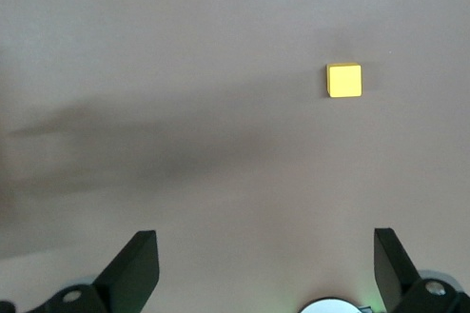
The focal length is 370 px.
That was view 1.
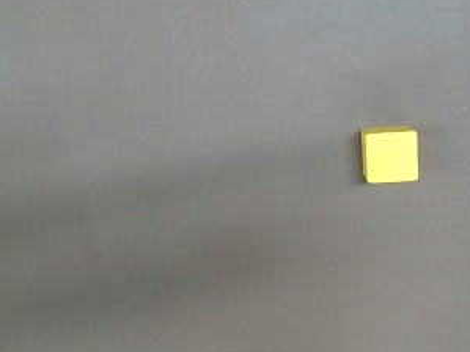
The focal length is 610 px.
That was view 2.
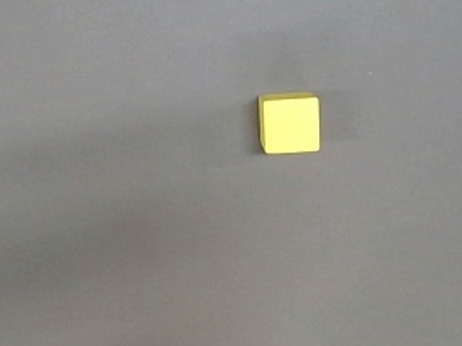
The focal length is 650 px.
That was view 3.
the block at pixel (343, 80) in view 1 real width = 2.2 inches
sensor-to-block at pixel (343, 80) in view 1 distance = 23.1 inches
